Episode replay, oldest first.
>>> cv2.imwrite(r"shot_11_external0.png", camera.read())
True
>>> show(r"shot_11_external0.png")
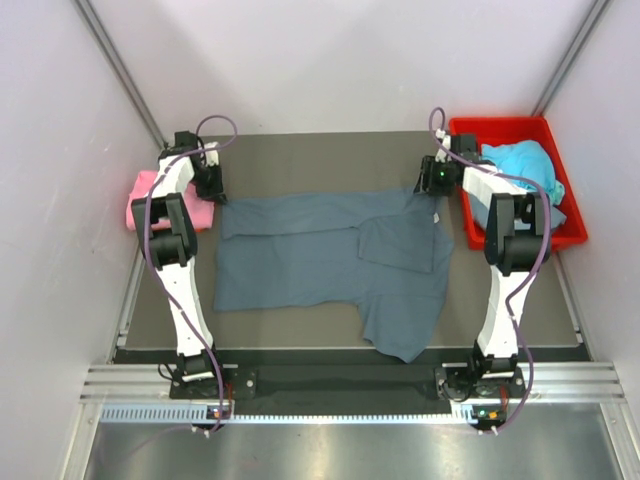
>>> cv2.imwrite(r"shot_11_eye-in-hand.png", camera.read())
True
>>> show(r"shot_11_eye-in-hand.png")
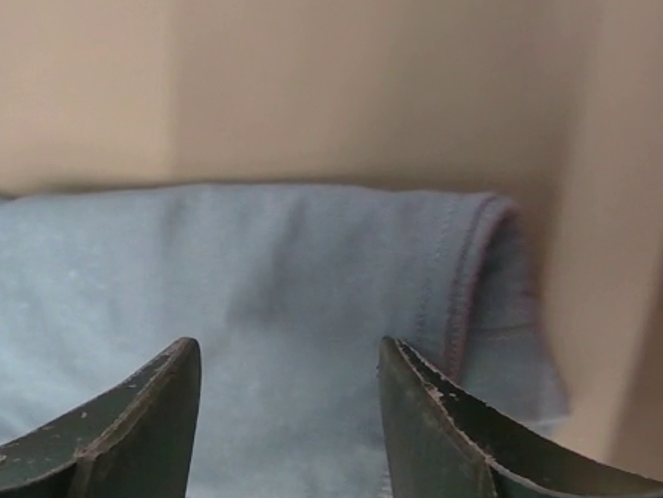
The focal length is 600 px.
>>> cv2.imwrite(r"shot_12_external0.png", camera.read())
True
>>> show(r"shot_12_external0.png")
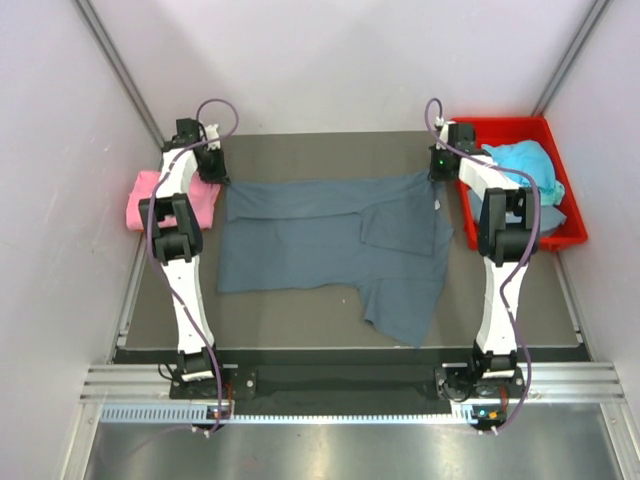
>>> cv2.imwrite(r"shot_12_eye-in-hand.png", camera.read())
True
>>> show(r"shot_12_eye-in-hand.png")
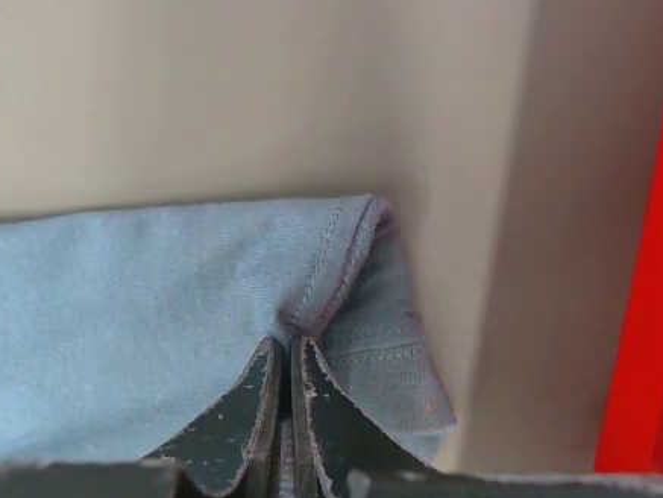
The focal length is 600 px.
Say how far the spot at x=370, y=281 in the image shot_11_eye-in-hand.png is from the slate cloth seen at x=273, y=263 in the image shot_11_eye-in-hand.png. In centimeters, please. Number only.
2.7
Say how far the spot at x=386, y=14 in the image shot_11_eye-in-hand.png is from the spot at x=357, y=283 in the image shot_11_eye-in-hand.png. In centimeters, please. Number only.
6.7
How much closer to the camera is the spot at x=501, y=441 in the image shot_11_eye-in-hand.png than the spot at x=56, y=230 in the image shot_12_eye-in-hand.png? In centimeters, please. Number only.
7.3
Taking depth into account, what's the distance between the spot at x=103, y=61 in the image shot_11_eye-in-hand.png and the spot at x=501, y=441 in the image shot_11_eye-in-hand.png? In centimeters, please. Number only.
14.5
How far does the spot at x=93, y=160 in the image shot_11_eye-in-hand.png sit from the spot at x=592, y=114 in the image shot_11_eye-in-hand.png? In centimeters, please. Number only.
13.4
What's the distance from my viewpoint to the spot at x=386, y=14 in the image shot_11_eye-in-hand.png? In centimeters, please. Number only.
14.4
